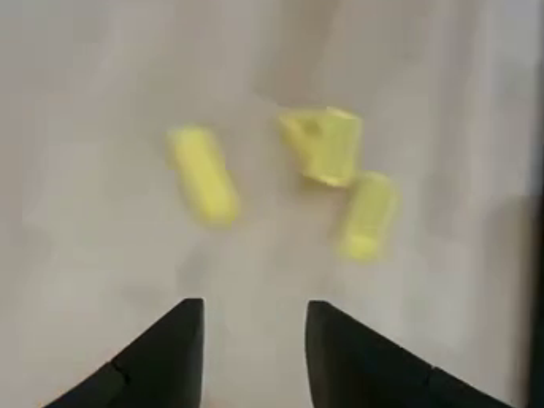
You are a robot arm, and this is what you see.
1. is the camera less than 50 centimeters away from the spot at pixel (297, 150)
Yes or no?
yes
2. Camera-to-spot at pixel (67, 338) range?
24.9 centimeters
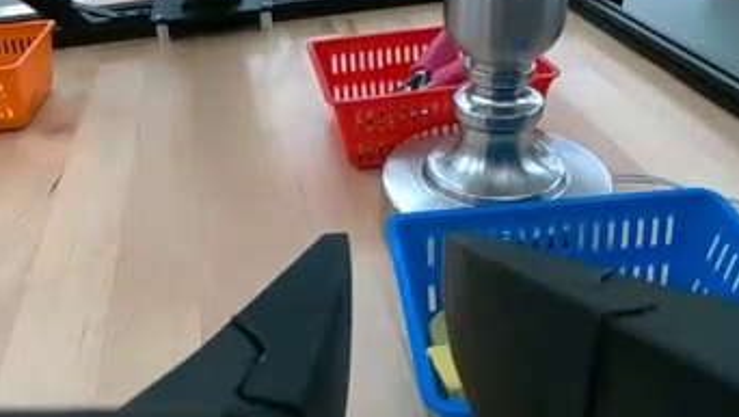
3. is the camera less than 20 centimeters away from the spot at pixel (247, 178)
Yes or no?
no
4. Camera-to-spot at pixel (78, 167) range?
49.2 centimeters
